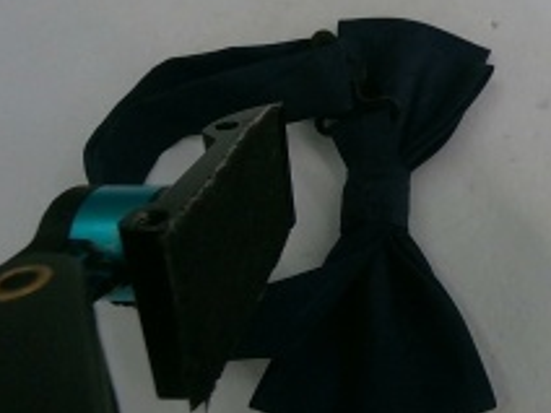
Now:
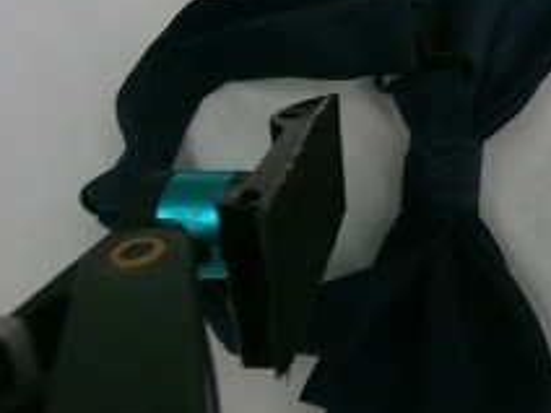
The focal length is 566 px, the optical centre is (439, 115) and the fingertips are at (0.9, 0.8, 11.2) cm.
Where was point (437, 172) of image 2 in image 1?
[371, 194]
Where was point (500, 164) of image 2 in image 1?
[425, 195]
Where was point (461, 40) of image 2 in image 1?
[388, 90]
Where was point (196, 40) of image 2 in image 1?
[158, 96]
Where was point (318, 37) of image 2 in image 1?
[267, 90]
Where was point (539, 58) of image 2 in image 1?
[454, 102]
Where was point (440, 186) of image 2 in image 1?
[373, 206]
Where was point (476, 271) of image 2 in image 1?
[408, 276]
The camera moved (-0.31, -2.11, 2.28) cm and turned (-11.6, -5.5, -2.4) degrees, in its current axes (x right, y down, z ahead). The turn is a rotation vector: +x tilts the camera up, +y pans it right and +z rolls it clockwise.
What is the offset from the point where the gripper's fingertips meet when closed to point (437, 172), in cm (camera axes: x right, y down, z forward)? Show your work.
Same point in image 1: (371, 194)
Lens distortion: small
Without the rotation = (371, 194) rotated by (11.6, 5.5, 2.4) degrees = (425, 77)
Disparity in y = 77 - 172 = -95 px
Pixels from centre = 77 - 115 = -38 px
Depth = (focal length * move down - pixels from centre * move ahead) / disparity = (566 * (-2.11) - (-38) * 2.28) / (-95) = (-1194.26 - (-86.64)) / (-95) = -1107.62 / (-95) = 11.7 cm
Right of the camera = (x - centre x) * depth / focal length = (437 - 439) * 11.7 / 566 = 0.0 cm
Down from the camera = (y - centre y) * depth / focal length = (172 - 115) * 11.7 / 566 = 1.2 cm
Offset = (right, down, depth) - fingertips = (0.0, 1.2, 11.7) - (0.9, 0.8, 11.2) = (-0.9, 0.4, 0.5) cm
Is that point where the fingertips would close? yes
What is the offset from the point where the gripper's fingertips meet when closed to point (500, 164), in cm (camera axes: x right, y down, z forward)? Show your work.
Same point in image 1: (425, 195)
Lens distortion: small
Without the rotation = (425, 195) rotated by (11.6, 5.5, 2.4) degrees = (479, 80)
Disparity in y = 80 - 164 = -84 px
Pixels from centre = 80 - 115 = -35 px
Depth = (focal length * move down - pixels from centre * move ahead) / disparity = (566 * (-2.11) - (-35) * 2.28) / (-84) = (-1194.26 - (-79.8)) / (-84) = -1114.46 / (-84) = 13.3 cm
Right of the camera = (x - centre x) * depth / focal length = (500 - 439) * 13.3 / 566 = 1.4 cm
Down from the camera = (y - centre y) * depth / focal length = (164 - 115) * 13.3 / 566 = 1.2 cm
Offset = (right, down, depth) - fingertips = (1.4, 1.2, 13.3) - (0.9, 0.8, 11.2) = (0.5, 0.4, 2.1) cm
Is that point where the fingertips would close? no
